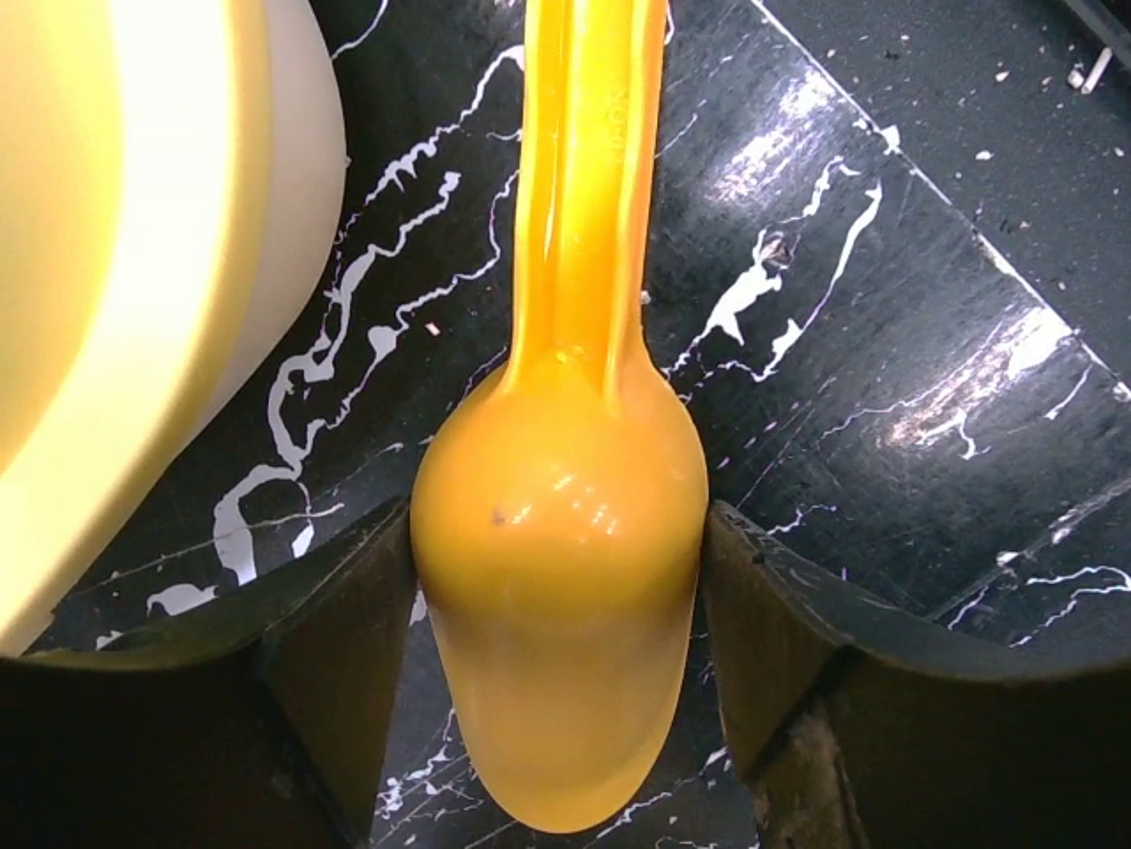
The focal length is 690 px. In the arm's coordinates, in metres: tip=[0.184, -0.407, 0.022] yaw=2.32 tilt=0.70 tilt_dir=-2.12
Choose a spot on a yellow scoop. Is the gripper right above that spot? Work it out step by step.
Yellow scoop: at (559, 496)
Spot straight below the gripper: (559, 520)
Gap right in the image ≈ 0.007 m
Gap up in the image ≈ 0.015 m
Image right, in the arm's axes = (cos(yaw), sin(yaw)) = (cos(2.32), sin(2.32)) = (-0.681, 0.732)
Image up, in the arm's axes = (-sin(yaw), cos(yaw)) = (-0.732, -0.681)
Move = gap right · image right + gap up · image up = 0.007 · (-0.681, 0.732) + 0.015 · (-0.732, -0.681) = (-0.016, -0.005) m
New position = tip + move = (0.184, -0.407) + (-0.016, -0.005) = (0.168, -0.412) m
Length of the move = √((-0.016)² + (-0.005)²) = 0.017 m
Lined up (within 0.02 m)? 0.017 < 0.02, so yes
